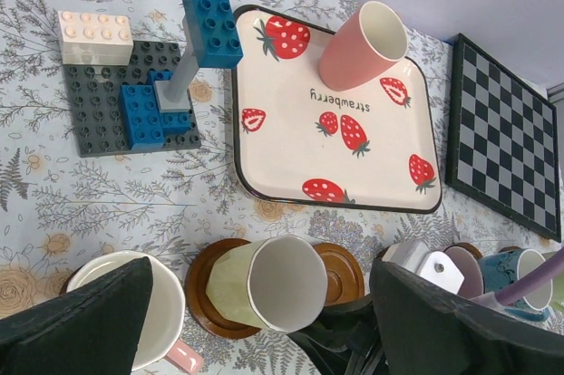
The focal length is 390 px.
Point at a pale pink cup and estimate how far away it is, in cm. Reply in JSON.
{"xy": [367, 45], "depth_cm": 46.3}
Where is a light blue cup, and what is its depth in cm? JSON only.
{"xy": [506, 266], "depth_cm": 51.9}
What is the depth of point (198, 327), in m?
0.410
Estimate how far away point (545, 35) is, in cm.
73.2
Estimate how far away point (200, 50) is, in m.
0.295
